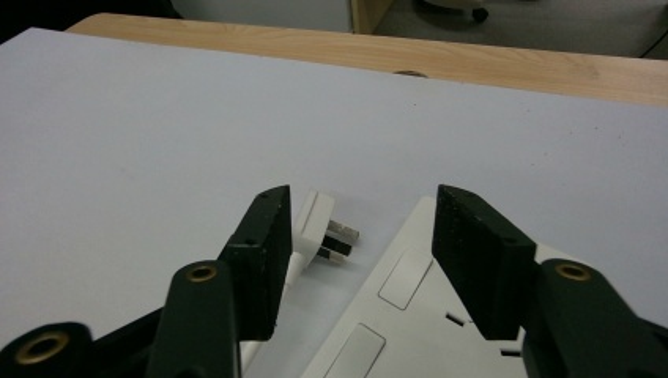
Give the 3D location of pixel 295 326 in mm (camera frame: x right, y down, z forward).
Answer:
(-20, 71, 176)

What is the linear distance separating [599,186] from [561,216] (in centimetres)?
3.5

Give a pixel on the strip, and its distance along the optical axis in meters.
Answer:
[408,314], 0.148 meters

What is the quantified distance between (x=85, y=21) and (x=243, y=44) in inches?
12.46

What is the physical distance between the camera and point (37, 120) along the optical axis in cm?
33.5

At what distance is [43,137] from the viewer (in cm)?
31.5

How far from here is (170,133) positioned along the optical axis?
29.3cm

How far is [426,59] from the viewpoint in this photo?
35.0cm

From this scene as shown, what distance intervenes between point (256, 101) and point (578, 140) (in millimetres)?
250

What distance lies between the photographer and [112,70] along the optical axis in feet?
1.246

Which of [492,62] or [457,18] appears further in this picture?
[457,18]

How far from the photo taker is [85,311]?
0.197 m

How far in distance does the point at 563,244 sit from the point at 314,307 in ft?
0.455

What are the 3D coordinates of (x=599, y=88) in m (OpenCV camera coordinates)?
(0.225, -0.085, 0.288)

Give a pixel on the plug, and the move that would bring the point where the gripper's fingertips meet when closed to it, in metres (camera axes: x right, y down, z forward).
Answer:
(319, 226), offset (-0.016, 0.013, 0.063)

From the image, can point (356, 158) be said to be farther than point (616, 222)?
Yes

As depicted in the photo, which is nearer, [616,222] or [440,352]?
[440,352]

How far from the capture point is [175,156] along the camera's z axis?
272mm

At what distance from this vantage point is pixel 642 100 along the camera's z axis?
0.274 meters
